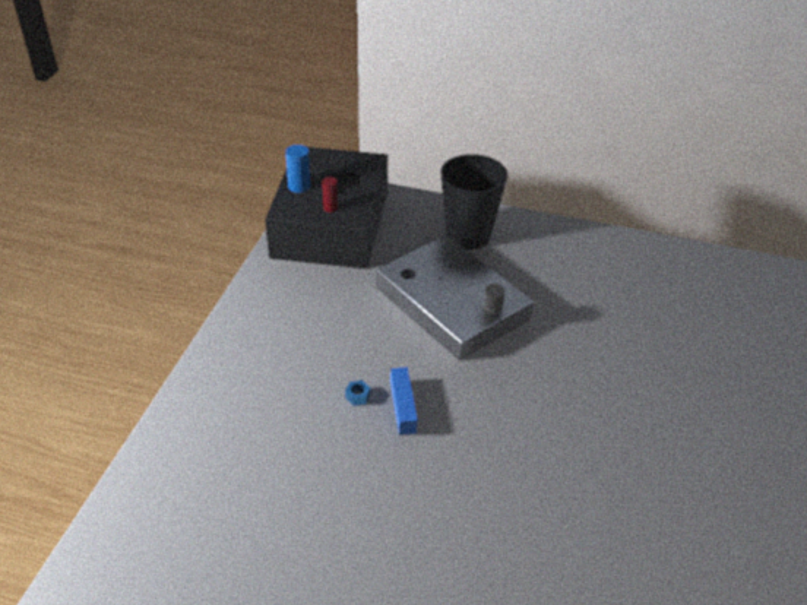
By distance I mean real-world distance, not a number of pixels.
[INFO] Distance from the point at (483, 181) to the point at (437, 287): 0.192 m
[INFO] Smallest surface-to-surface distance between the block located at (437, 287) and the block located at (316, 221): 0.036 m
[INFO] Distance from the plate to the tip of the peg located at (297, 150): 0.056 m
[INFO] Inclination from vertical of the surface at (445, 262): 90°
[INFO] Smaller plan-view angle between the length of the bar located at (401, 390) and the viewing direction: 9°
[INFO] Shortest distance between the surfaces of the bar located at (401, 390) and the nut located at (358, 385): 0.025 m
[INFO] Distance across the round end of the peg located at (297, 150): 0.030 m
